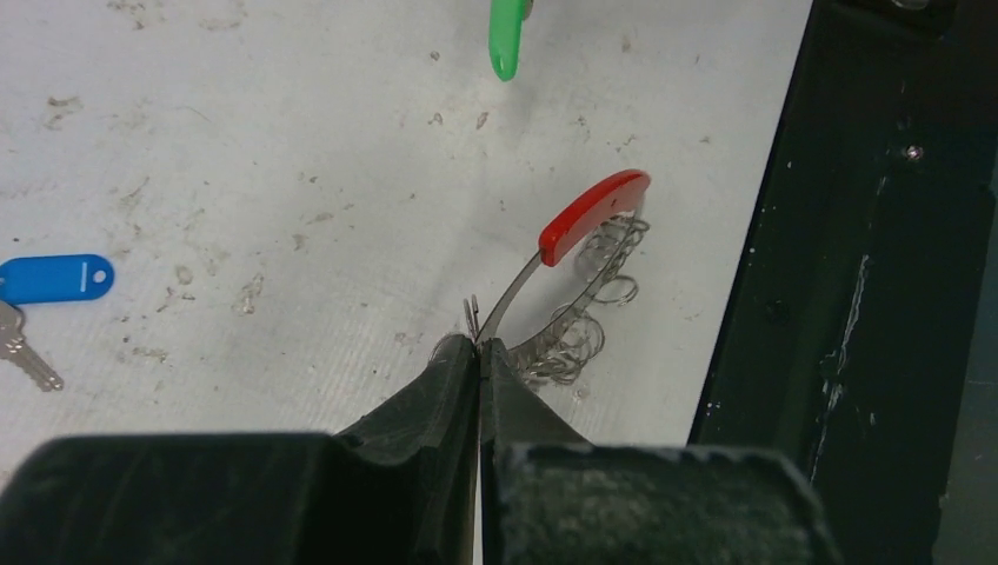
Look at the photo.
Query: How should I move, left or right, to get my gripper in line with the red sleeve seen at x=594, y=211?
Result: Going by the photo, right.
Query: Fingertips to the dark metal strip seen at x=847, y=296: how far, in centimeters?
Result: approx 23.3 cm
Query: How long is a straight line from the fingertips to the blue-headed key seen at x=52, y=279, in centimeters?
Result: The blue-headed key seen at x=52, y=279 is 21.6 cm away.
